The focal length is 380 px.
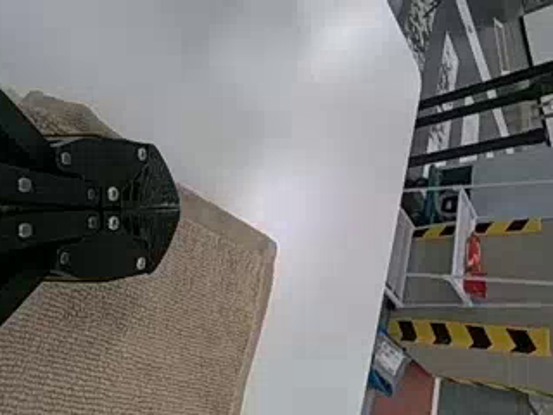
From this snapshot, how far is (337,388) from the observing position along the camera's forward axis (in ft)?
1.188

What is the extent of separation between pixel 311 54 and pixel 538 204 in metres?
2.095

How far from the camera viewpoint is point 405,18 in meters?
2.715

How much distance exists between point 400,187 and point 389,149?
5.6 cm

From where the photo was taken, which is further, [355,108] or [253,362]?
[355,108]

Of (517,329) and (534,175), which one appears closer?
(517,329)

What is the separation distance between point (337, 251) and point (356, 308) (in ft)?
0.228

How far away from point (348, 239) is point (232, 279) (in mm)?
172

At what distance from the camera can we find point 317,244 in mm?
366

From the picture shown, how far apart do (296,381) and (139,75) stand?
26.7 cm

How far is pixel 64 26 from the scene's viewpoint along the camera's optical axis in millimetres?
216

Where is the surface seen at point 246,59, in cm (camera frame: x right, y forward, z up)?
(-2.5, 32.3, 12.6)

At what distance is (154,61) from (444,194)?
247.1 cm

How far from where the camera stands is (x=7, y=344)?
0.582ft

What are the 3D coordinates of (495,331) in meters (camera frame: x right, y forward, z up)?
(1.060, 1.736, -0.600)

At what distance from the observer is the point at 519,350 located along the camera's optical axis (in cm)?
165.7

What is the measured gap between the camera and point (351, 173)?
43.0 cm

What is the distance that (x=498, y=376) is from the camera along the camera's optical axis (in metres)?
2.045

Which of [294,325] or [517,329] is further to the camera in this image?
[517,329]

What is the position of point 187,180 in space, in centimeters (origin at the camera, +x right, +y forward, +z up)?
(-6.1, 26.5, 1.9)

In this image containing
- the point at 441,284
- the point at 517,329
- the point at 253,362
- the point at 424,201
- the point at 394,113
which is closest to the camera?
the point at 253,362

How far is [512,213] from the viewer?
2.025 meters

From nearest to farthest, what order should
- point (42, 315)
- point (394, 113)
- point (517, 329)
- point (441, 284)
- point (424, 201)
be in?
point (42, 315), point (394, 113), point (517, 329), point (441, 284), point (424, 201)
